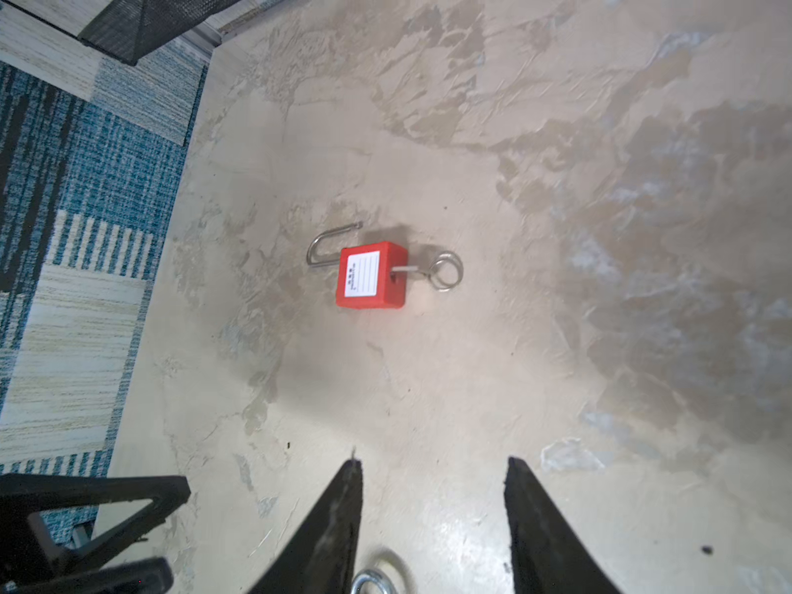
Question: For this frame, decide whether the end effector is aligned with the white label @ (361, 263) to within 30 mm. Write 1 for yes and 0 for no.
Answer: 0

Question: Find the distance between the white label @ (361, 263) and the camera.
Answer: 221 mm

